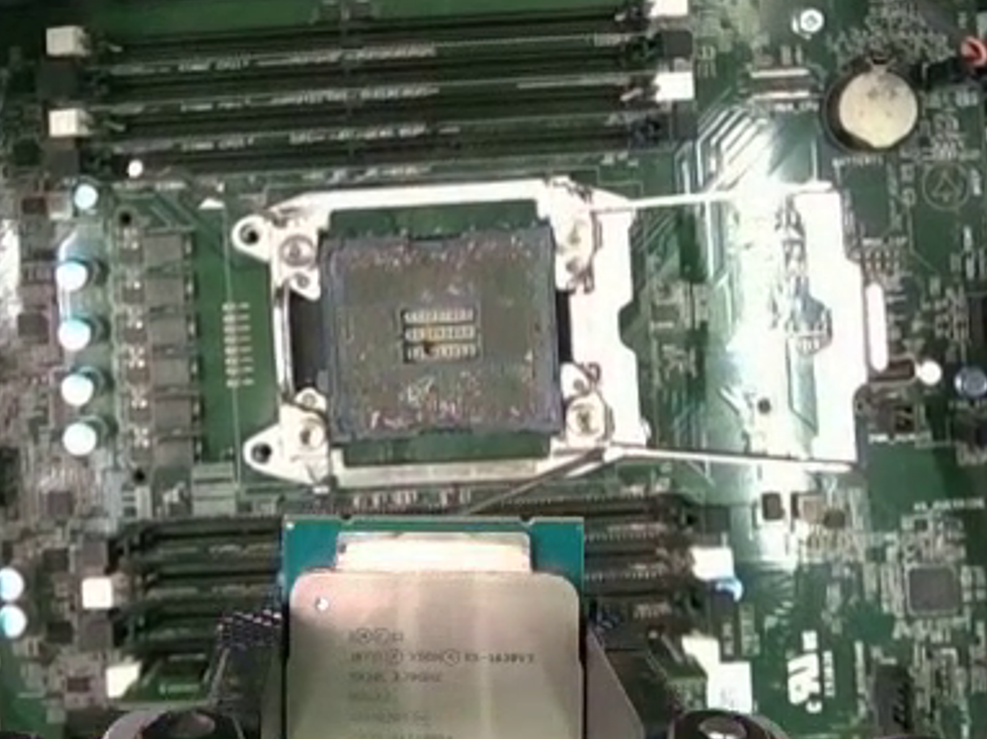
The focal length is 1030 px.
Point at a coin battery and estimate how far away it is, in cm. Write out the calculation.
Location: (874, 104)
Edges: (825, 105), (921, 105)
Size in the image = 921 - 825 = 96 px
True size ≈ 2.4 cm
Depth = focal length × true size / size in the image = 1030 × 2.4 / 96 = 25.8 cm
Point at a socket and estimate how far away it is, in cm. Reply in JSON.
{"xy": [430, 326], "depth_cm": 26.0}
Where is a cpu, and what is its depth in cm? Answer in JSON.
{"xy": [430, 675], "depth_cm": 15.0}
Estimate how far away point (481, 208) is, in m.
0.262
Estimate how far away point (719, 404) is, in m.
0.261
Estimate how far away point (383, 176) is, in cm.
26.3
